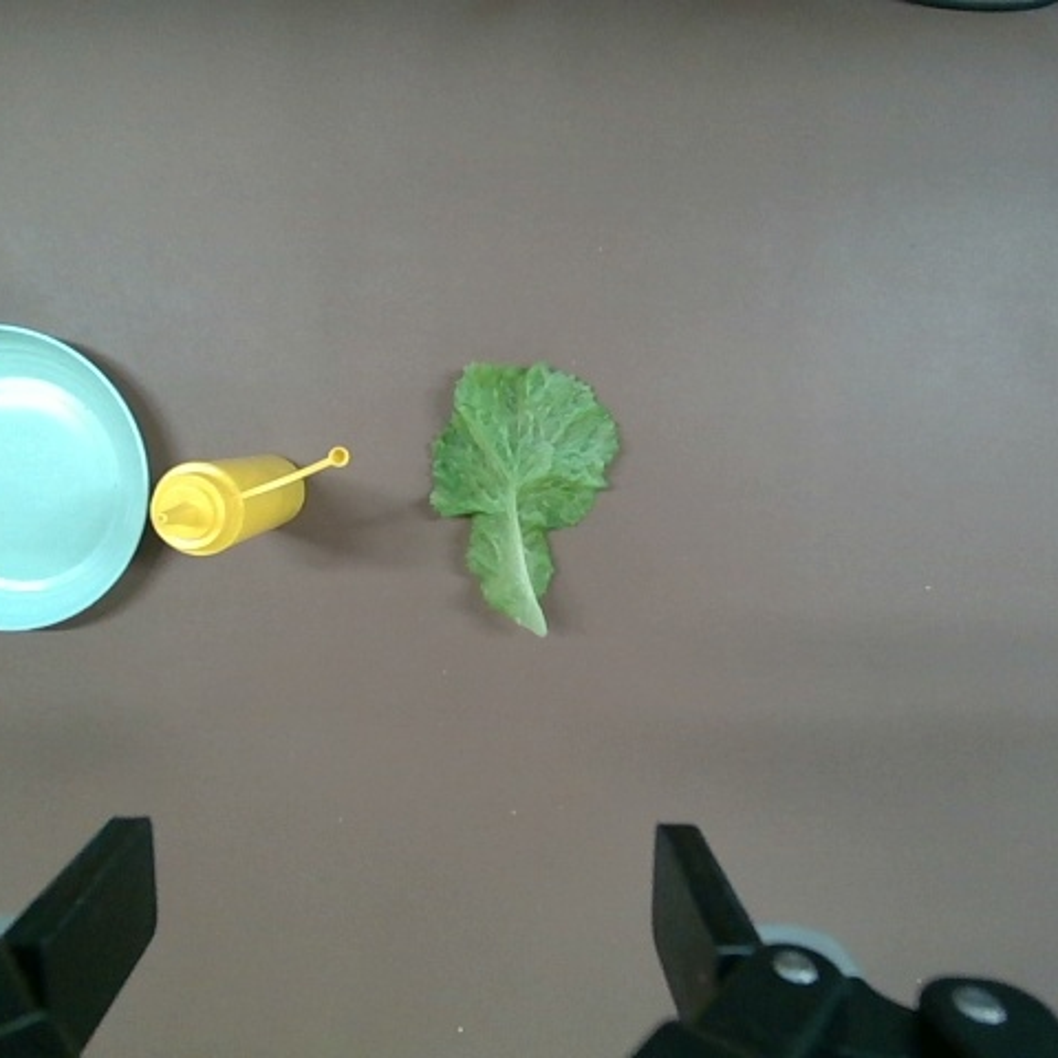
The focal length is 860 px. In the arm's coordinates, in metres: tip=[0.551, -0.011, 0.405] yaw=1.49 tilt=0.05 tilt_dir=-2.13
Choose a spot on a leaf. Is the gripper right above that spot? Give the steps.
Leaf: pixel (530, 441)
Going straight down, the gripper lands at: (472, 569)
Error right in the image ≈ 0.037 m
Error up in the image ≈ 0.080 m
Image right, in the arm's axes = (cos(yaw), sin(yaw)) = (cos(1.49), sin(1.49)) = (0.081, 0.997)
Image up, in the arm's axes = (-sin(yaw), cos(yaw)) = (-0.997, 0.081)
Move = error right × image right + error up × image up = 0.037 × (0.081, 0.997) + 0.080 × (-0.997, 0.081) = (-0.077, 0.043) m
Goal = tip + move = (0.551, -0.011) + (-0.077, 0.043) = (0.474, 0.032) m
Distance to move = √((-0.077)² + 0.043²) = 0.088 m
Lined up (within 0.02 m)? 0.088 ≥ 0.02, so no
